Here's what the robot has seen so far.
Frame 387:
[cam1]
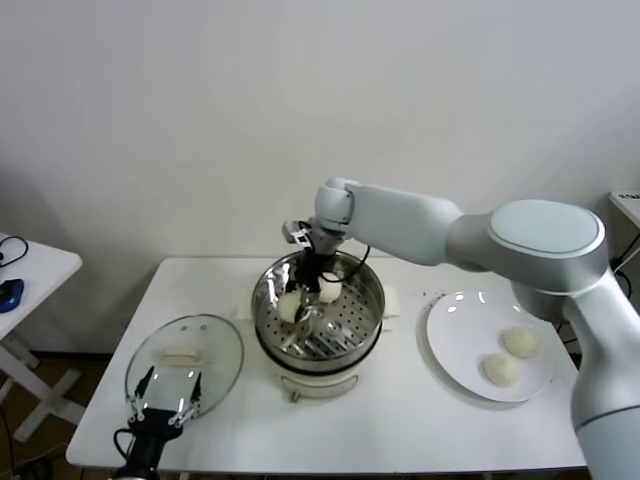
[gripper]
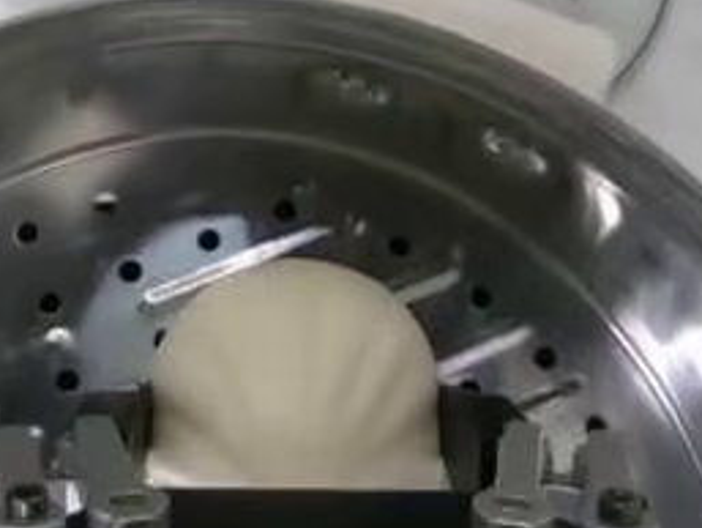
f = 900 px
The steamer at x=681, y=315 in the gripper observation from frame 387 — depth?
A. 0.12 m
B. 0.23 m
B
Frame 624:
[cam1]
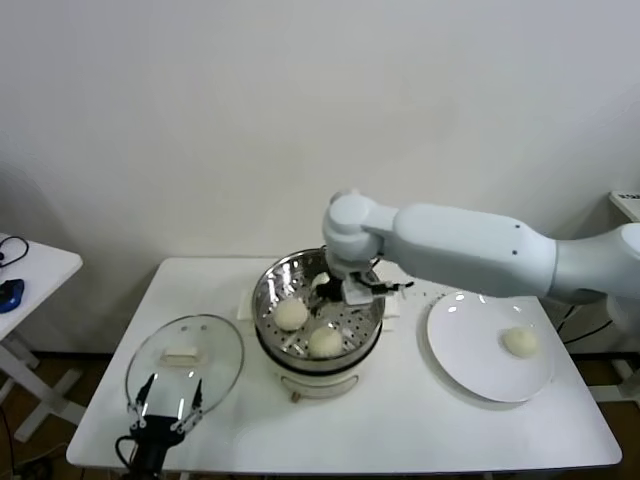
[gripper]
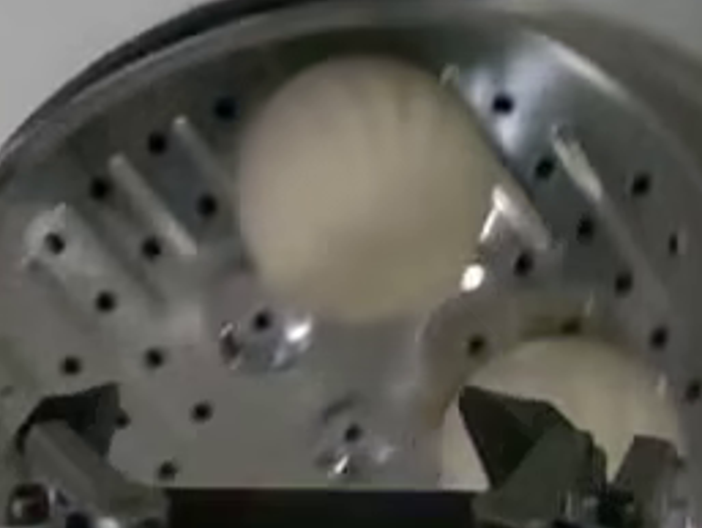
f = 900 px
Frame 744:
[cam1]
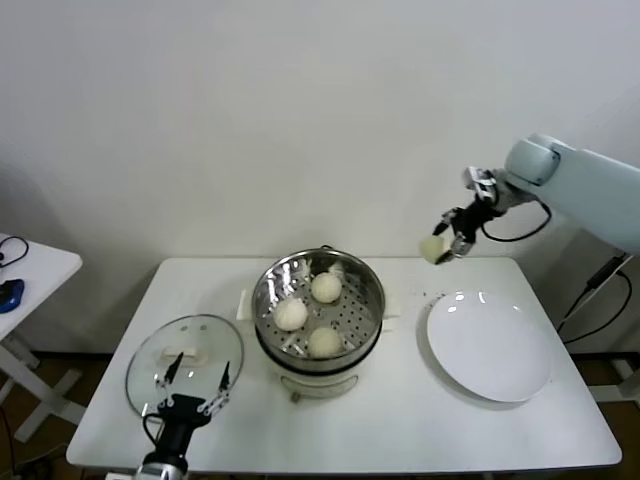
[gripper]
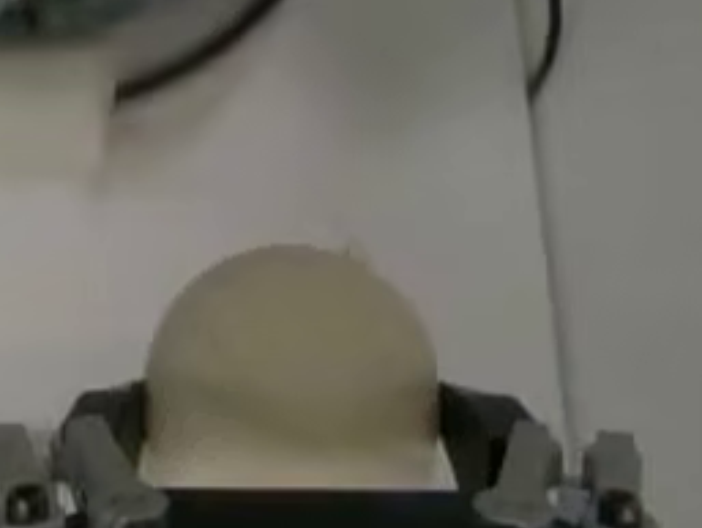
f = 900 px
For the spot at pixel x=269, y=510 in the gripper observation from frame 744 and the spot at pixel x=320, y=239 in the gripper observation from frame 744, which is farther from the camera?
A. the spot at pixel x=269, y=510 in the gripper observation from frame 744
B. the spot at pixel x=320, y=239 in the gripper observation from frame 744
B
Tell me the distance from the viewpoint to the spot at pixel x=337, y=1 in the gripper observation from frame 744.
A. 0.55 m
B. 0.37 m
A
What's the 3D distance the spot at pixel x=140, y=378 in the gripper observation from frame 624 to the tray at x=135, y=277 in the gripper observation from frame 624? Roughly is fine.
0.04 m
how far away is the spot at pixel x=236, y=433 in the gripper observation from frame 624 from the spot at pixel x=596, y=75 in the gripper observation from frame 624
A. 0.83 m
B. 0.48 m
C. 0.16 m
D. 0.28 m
C
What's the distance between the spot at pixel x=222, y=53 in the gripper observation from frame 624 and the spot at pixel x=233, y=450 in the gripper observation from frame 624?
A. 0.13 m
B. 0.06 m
A
